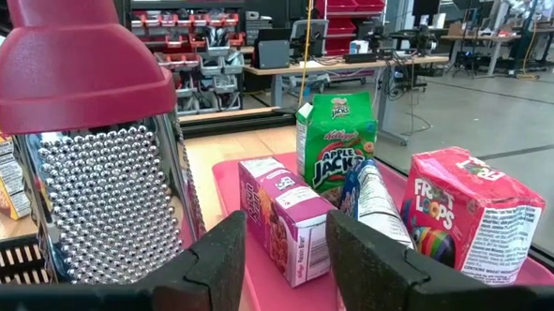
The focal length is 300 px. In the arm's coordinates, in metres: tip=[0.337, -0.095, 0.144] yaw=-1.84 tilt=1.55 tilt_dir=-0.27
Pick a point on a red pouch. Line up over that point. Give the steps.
Red pouch: at (476, 214)
Where the gripper would land: below the image
Gap right in the image ≈ 0.115 m
Gap up in the image ≈ 0.053 m
Image right, in the arm's axes = (cos(yaw), sin(yaw)) = (cos(-1.84), sin(-1.84)) = (-0.266, -0.964)
Image up, in the arm's axes = (-sin(yaw), cos(yaw)) = (0.964, -0.266)
Move = gap right × image right + gap up × image up = 0.115 × (-0.266, -0.964) + 0.053 × (0.964, -0.266) = (0.021, -0.125) m
Target = tip + move = (0.337, -0.095) + (0.021, -0.125) = (0.358, -0.220) m
Distance to move = √(0.021² + (-0.125)²) = 0.127 m
Lined up before moving (within 0.02 m)? 0.127 ≥ 0.02, so no
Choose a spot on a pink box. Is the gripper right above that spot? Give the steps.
Pink box: at (284, 217)
Where the gripper would land: below the image
Gap right in the image ≈ 0.011 m
Gap up in the image ≈ 0.119 m
Image right, in the arm's axes = (cos(yaw), sin(yaw)) = (cos(-1.84), sin(-1.84)) = (-0.266, -0.964)
Image up, in the arm's axes = (-sin(yaw), cos(yaw)) = (0.964, -0.266)
Move = gap right × image right + gap up × image up = 0.011 × (-0.266, -0.964) + 0.119 × (0.964, -0.266) = (0.112, -0.042) m
Target = tip + move = (0.337, -0.095) + (0.112, -0.042) = (0.449, -0.137) m
Distance to move = √(0.112² + (-0.042)²) = 0.120 m
Lined up (within 0.02 m)? 0.120 ≥ 0.02, so no
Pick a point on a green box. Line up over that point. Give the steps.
Green box: at (337, 136)
Where the gripper would land: below the image
Gap right in the image ≈ 0.075 m
Gap up in the image ≈ 0.212 m
Image right, in the arm's axes = (cos(yaw), sin(yaw)) = (cos(-1.84), sin(-1.84)) = (-0.266, -0.964)
Image up, in the arm's axes = (-sin(yaw), cos(yaw)) = (0.964, -0.266)
Move = gap right × image right + gap up × image up = 0.075 × (-0.266, -0.964) + 0.212 × (0.964, -0.266) = (0.184, -0.129) m
Target = tip + move = (0.337, -0.095) + (0.184, -0.129) = (0.521, -0.224) m
Distance to move = √(0.184² + (-0.129)²) = 0.225 m
Lined up before moving (within 0.02 m)? 0.225 ≥ 0.02, so no
